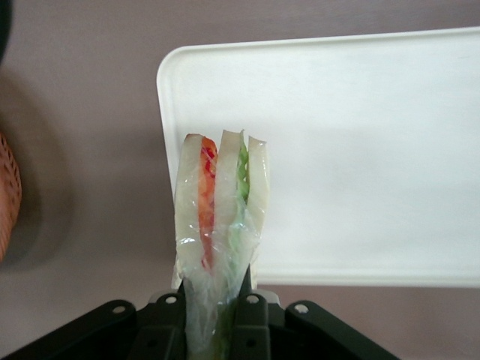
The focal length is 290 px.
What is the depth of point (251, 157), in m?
0.176
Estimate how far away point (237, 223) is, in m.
0.153
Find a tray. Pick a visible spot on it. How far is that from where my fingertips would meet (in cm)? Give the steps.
Where the fingertips would meet: pixel (220, 277), depth ~ 16.3 cm
Tray: pixel (367, 119), depth ~ 28.4 cm
Ahead = object depth - fingertip depth = 28.4 - 16.3 = 12.1 cm
Right of the fingertips ~ 13.6 cm
Down from the fingertips ~ -11.5 cm
Total distance = sqrt(ahead**2 + right**2 + down**2) = sqrt(12.1**2 + 13.6**2 + (-11.5)**2) = 21.5 cm
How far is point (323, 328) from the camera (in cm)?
9.7
